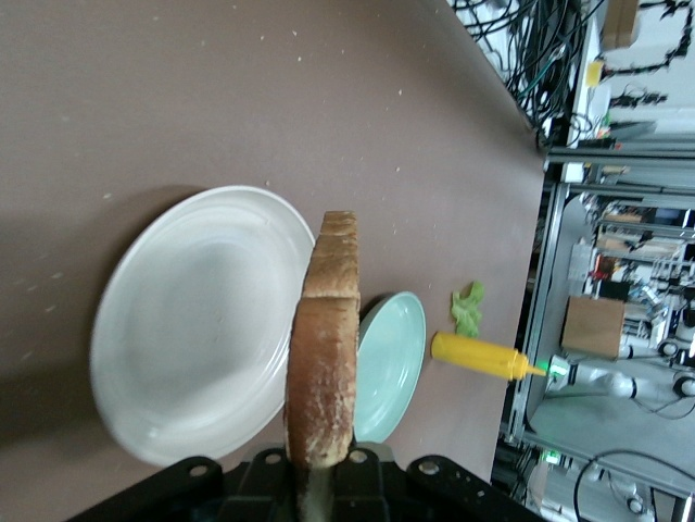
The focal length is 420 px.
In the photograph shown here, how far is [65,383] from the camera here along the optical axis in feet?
0.782

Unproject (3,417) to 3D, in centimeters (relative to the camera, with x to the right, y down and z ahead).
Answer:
(-18.0, 7.8, 21.6)

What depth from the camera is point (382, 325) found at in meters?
0.554

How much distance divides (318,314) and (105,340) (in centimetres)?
19.6

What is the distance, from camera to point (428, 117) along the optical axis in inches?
22.62

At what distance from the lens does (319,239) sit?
5.64 inches

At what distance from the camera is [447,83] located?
609 mm

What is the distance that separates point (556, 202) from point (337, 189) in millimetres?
1869

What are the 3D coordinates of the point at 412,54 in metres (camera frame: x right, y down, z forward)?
(0.074, -0.255, 0.507)

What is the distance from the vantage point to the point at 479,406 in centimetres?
115.7

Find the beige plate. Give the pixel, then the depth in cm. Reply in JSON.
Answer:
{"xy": [184, 326], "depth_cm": 29.5}

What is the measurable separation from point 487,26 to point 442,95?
0.210m

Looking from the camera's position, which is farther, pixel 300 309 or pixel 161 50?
pixel 161 50

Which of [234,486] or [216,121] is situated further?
[216,121]

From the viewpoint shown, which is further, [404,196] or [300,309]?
[404,196]

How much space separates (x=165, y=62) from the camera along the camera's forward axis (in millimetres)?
255

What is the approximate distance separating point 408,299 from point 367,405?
0.496 feet

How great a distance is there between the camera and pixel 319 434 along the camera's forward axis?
0.100m
